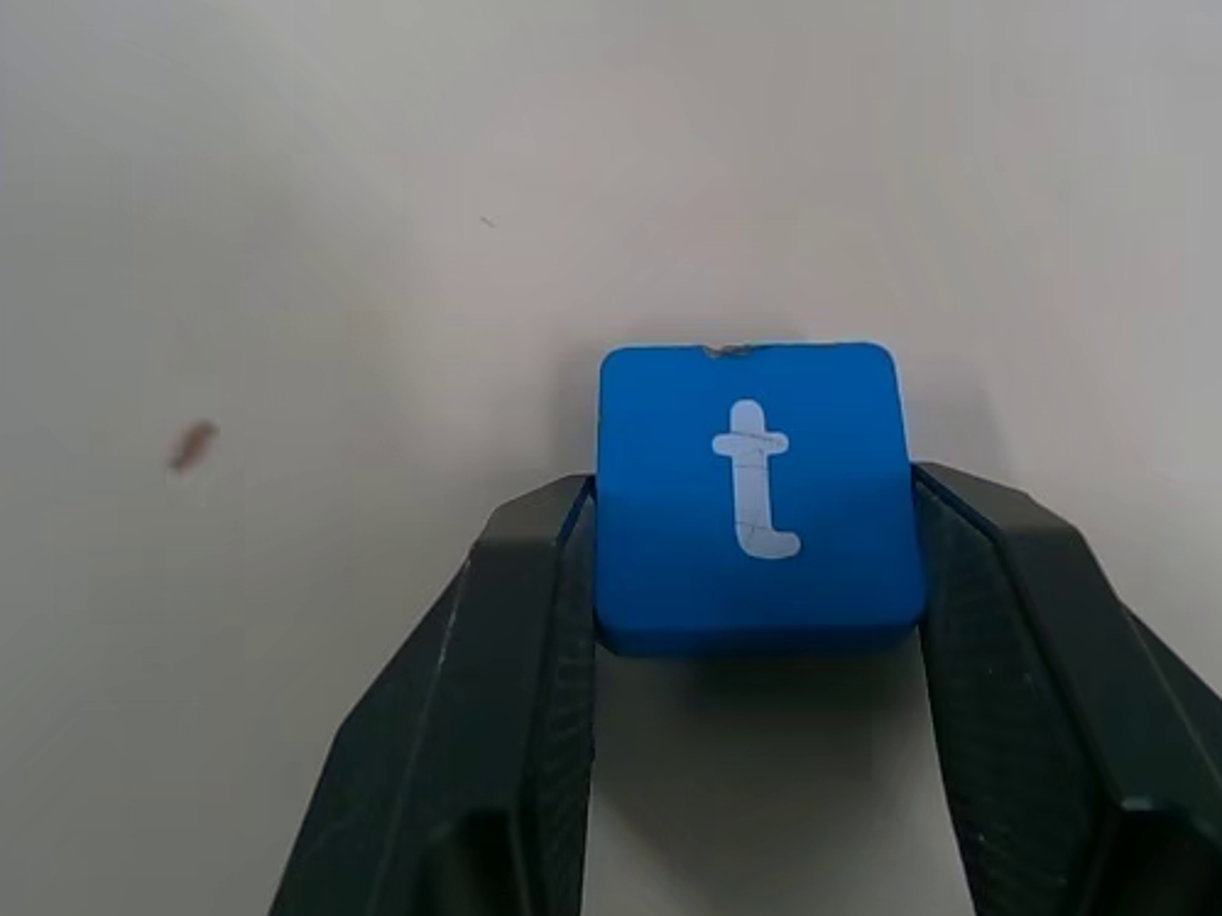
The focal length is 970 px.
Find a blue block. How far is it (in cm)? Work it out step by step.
Location: (755, 515)
Edge pixels: (599, 503), (912, 496)
Span in the image = √((912 - 599)² + (503 - 496)²) = 313 px
Physical span ≈ 3.0 cm
Depth = focal length · physical span / span in the image = 970 · 3.0 / 313 = 9.3 cm
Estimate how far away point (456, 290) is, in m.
0.12
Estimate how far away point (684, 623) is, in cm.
8.8
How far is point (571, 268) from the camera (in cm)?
11.9
